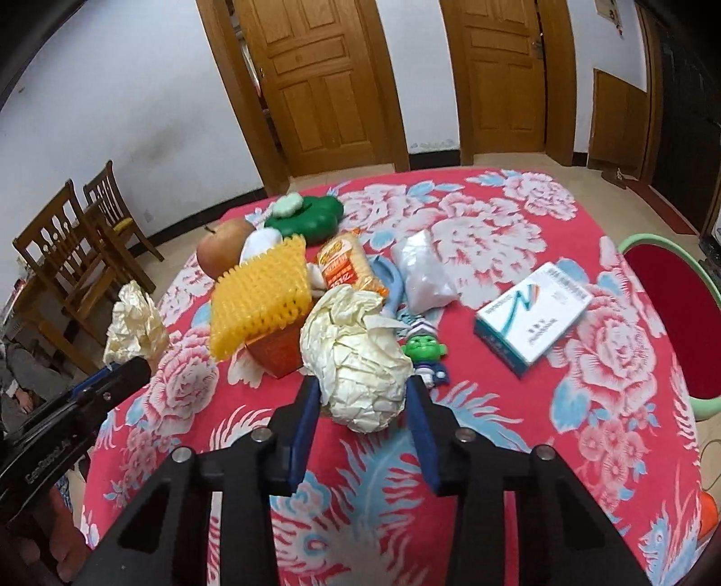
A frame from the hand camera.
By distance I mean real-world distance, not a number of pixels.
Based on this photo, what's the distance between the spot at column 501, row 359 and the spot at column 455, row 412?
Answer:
46 mm
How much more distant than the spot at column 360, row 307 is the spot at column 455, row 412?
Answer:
27 mm
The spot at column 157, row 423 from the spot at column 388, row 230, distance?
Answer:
293 mm
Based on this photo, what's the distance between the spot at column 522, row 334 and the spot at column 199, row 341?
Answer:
268 mm
